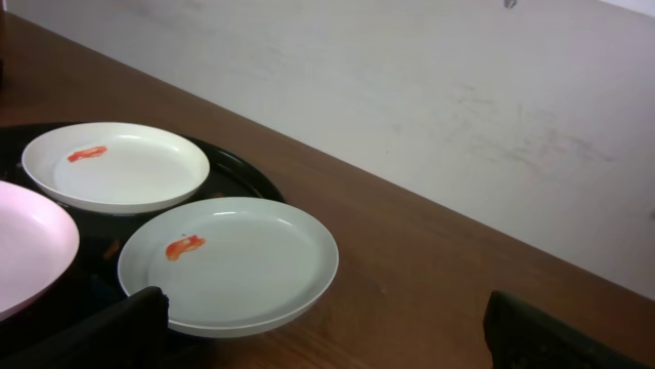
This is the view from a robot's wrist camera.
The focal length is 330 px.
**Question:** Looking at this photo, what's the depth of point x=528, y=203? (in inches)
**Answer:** 22.3

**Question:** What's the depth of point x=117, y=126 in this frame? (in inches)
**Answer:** 18.1

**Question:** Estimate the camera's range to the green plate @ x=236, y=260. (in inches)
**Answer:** 13.1

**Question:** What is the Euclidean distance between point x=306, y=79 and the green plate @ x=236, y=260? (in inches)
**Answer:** 16.1

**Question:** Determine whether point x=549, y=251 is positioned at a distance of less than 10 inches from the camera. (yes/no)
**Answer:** no

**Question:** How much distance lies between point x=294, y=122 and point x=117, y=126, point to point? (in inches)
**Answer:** 12.3

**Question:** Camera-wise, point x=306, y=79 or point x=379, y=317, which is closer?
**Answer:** point x=379, y=317

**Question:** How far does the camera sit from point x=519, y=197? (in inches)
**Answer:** 22.3

